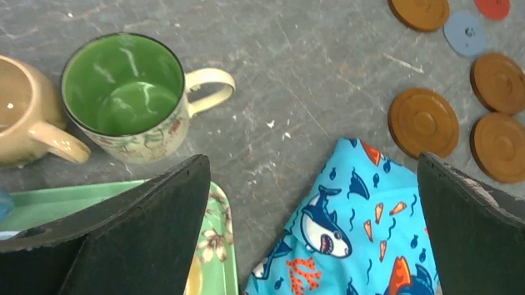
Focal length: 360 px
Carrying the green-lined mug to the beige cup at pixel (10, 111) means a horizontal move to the left in the frame.
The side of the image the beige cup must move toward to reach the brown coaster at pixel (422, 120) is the right.
